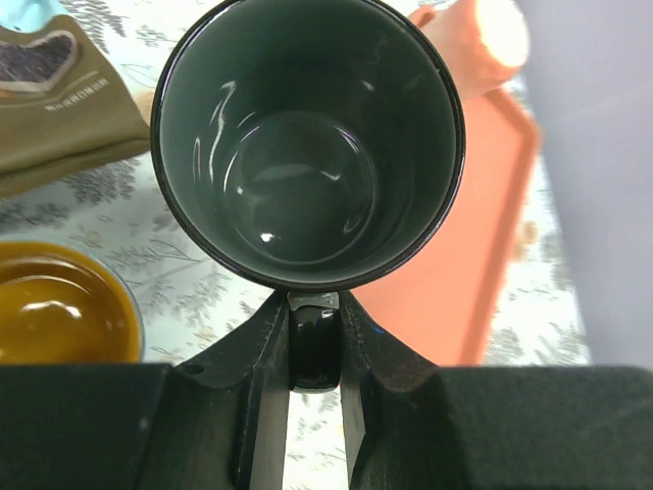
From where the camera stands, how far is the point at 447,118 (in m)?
0.122

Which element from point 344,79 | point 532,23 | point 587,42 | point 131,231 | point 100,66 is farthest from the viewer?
point 532,23

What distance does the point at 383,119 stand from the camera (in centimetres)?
14.7

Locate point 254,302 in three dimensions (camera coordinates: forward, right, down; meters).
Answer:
(0.312, -0.050, 0.042)

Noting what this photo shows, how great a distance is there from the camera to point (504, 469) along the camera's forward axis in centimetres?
2.9

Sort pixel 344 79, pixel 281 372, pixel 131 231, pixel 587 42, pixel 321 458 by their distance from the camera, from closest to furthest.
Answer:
pixel 281 372, pixel 344 79, pixel 131 231, pixel 321 458, pixel 587 42

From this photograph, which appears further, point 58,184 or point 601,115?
point 601,115

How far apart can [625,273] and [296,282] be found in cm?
59.7

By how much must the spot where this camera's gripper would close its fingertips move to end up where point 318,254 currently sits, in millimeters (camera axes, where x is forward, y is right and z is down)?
(6, 1, -16)

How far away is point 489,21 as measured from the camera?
339mm

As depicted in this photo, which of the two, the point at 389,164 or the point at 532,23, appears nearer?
the point at 389,164

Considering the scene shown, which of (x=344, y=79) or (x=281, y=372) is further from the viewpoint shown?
(x=344, y=79)

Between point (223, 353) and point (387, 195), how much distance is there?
0.093 meters

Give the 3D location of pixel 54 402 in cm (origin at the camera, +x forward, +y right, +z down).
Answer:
(3.2, -2.1, 1.2)

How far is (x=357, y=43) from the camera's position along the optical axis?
5.14 inches

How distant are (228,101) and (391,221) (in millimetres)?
71

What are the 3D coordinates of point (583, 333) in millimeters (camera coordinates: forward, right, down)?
(563, 376, 120)

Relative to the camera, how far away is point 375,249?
0.448 ft

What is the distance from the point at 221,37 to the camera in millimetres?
120

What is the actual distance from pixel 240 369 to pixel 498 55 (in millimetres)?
366

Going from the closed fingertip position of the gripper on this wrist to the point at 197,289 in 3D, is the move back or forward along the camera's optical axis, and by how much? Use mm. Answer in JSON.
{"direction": "forward", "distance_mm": 141}

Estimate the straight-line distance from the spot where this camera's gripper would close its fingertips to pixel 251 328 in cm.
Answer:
5.0

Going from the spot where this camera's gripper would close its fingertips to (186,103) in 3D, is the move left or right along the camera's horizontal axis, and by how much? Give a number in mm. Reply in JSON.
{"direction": "left", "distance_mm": 39}

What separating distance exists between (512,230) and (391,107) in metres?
0.357

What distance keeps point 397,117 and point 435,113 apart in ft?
0.058

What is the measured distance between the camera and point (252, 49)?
0.427 feet

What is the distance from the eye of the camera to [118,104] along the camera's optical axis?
0.671ft
